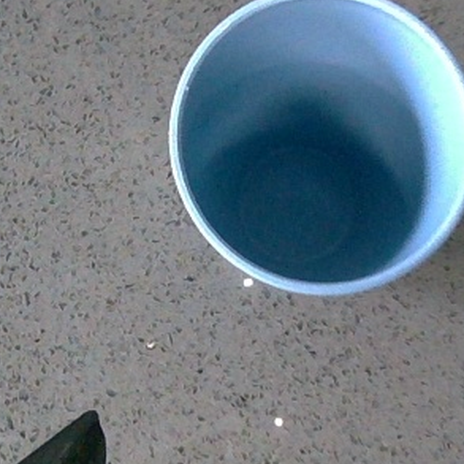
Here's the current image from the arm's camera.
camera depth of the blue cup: 24 cm
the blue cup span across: 8 cm
